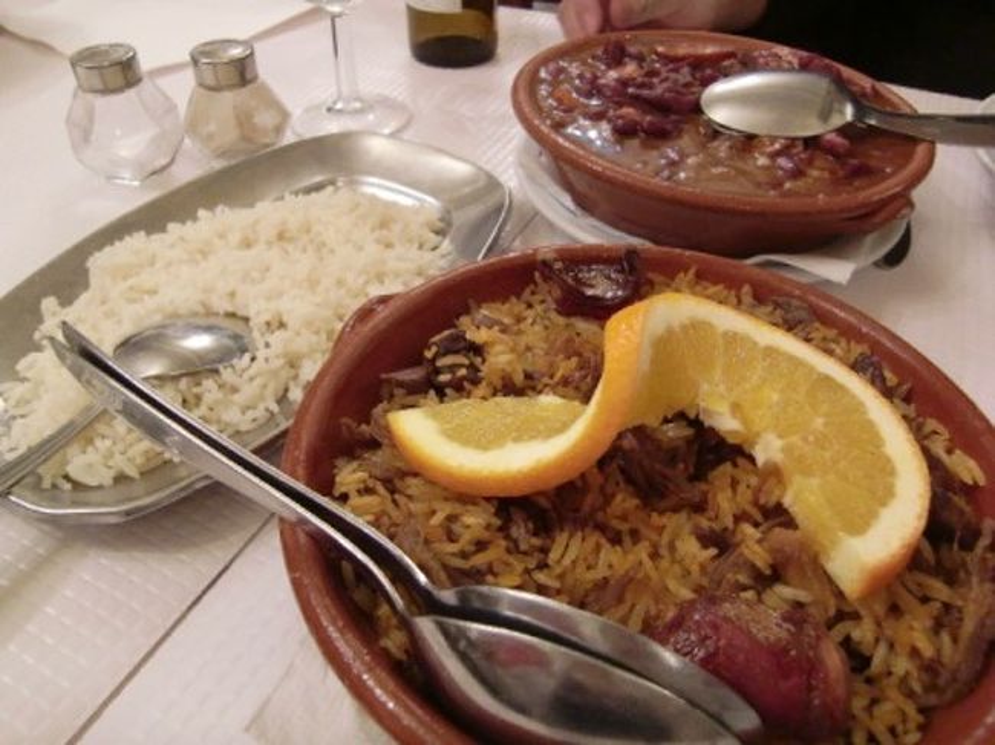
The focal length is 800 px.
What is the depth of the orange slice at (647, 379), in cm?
23.6
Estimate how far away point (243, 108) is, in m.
0.417
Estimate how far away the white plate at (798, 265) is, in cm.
44.8
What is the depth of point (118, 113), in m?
0.391
